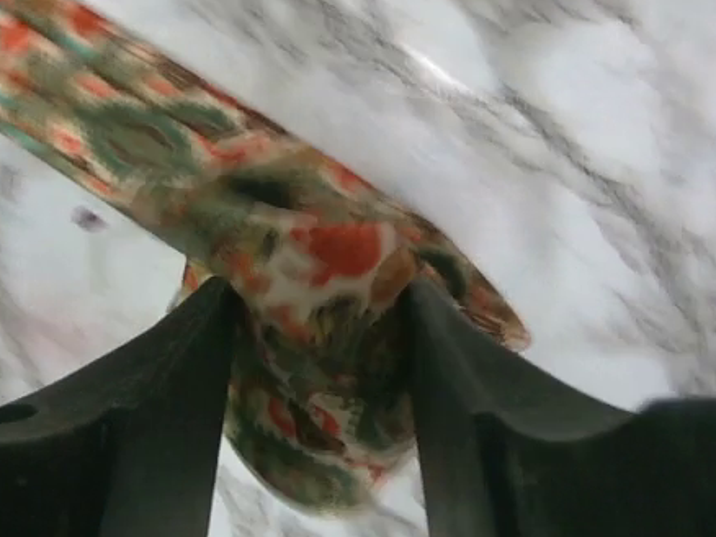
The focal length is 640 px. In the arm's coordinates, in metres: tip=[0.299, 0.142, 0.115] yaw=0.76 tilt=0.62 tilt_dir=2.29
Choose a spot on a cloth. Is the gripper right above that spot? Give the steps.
Cloth: at (317, 251)
Spot straight below the gripper: (320, 289)
Offset right in the image ≈ 0.000 m
Offset up in the image ≈ 0.013 m
Image right, in the arm's axes = (cos(yaw), sin(yaw)) = (cos(0.76), sin(0.76)) = (0.725, 0.689)
Image up, in the arm's axes = (-sin(yaw), cos(yaw)) = (-0.689, 0.725)
Move = offset right × image right + offset up × image up = 0.000 × (0.725, 0.689) + 0.013 × (-0.689, 0.725) = (-0.009, 0.009) m
New position = tip + move = (0.299, 0.142) + (-0.009, 0.009) = (0.290, 0.151) m
Length of the move = √((-0.009)² + 0.009²) = 0.013 m
Lined up (within 0.02 m)? 0.013 < 0.02, so yes
